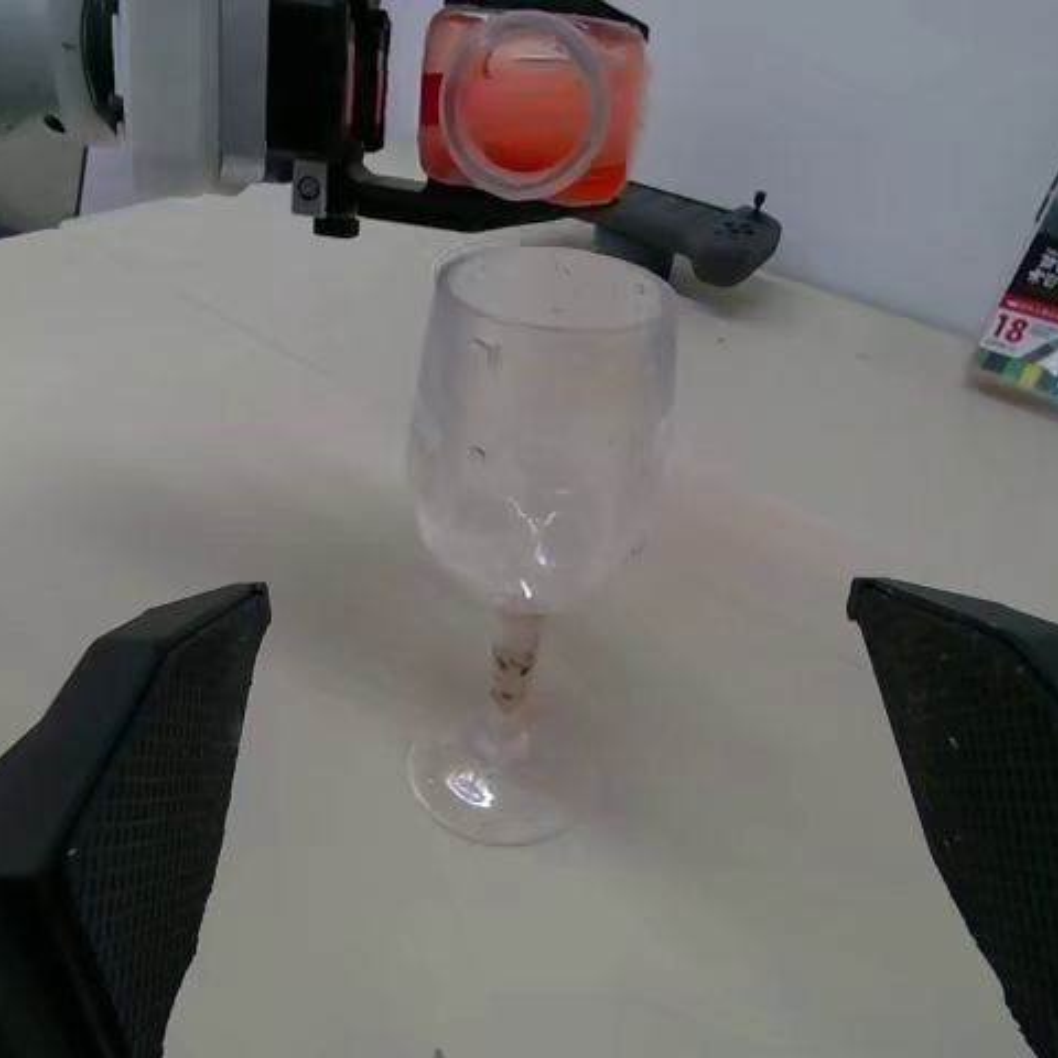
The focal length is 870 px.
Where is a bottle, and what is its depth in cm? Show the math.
Pixel: (532, 93)
Opposite edges: (423, 95), (640, 117)
Apparent size = sqrt((640 - 423)^2 + (117 - 95)^2) = 218 px
Physical size ≈ 5.6 cm
Distance from the camera = focal length * physical size / apparent size = 870 * 5.6 / 218 = 22.3 cm
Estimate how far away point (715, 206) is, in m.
0.676
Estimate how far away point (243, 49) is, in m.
0.213
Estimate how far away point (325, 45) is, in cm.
21.9
